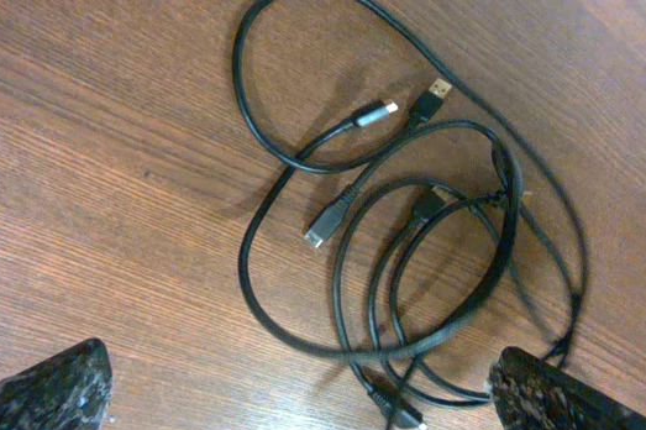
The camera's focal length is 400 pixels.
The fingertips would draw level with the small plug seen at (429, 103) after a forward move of 8.8 inches.
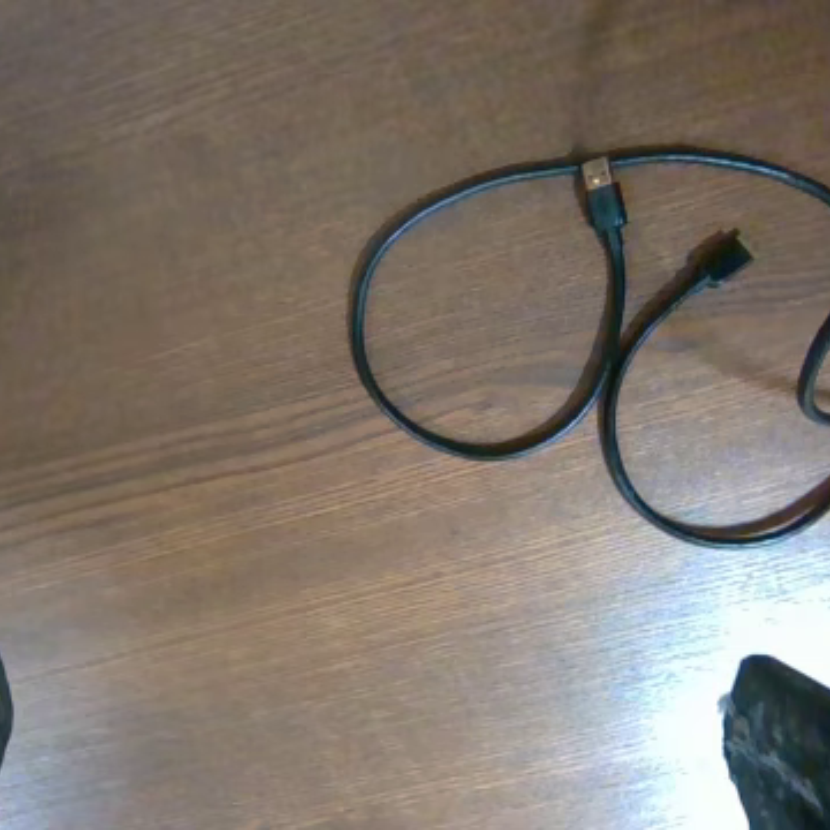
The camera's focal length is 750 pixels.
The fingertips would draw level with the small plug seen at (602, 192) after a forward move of 11.1 inches.
